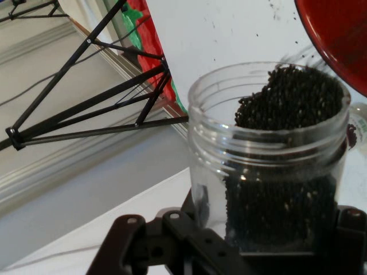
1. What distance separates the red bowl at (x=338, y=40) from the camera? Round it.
~24 centimetres.
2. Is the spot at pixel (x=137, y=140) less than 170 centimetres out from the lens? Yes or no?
Yes.
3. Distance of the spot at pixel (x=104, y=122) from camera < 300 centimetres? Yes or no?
Yes.
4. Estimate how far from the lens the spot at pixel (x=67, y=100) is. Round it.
~158 centimetres.
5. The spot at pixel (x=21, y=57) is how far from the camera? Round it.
~227 centimetres.
